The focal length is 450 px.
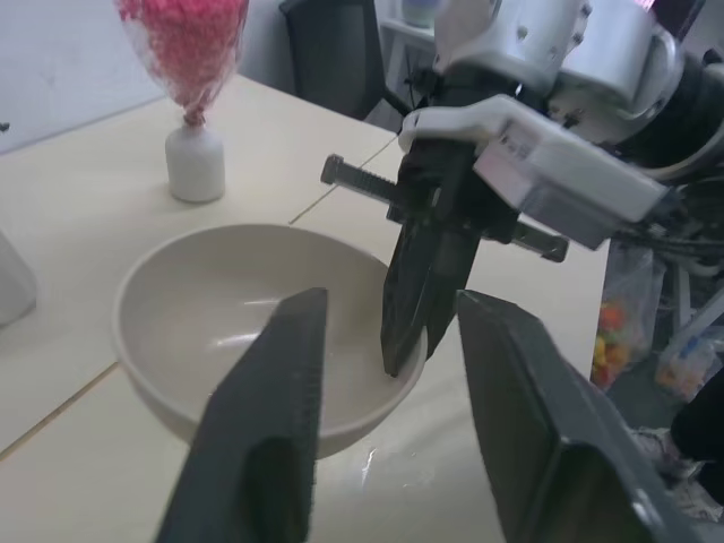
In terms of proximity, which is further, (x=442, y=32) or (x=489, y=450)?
(x=442, y=32)

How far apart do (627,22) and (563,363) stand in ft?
0.614

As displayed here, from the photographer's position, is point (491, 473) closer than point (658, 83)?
Yes

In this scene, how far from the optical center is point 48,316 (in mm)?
388

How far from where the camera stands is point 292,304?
83 mm

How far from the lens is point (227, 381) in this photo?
2.51 inches

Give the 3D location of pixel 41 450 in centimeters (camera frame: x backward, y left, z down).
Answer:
(-30.4, 22.1, 12.3)

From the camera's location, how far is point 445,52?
184 millimetres

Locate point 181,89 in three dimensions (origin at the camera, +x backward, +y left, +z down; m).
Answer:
(-0.449, 0.183, -0.186)

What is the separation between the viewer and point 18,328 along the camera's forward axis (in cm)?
37.5

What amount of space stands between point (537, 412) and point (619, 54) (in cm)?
18.9

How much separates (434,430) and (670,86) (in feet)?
0.918

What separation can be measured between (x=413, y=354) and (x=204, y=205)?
44.2cm

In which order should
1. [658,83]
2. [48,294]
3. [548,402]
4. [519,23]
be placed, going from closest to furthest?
[548,402], [519,23], [658,83], [48,294]

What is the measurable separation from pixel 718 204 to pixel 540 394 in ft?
0.904

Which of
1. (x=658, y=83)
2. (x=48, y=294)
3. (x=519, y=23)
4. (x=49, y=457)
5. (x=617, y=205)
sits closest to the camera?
(x=617, y=205)

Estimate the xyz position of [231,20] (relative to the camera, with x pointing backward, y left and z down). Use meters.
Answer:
(-0.411, 0.121, -0.235)

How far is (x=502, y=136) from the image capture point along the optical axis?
13.4cm

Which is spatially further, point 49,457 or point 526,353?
point 49,457

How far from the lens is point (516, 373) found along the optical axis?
0.216 feet

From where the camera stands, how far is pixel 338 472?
32.7 cm

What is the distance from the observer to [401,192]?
0.189 m

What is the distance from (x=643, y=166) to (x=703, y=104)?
1.58 inches
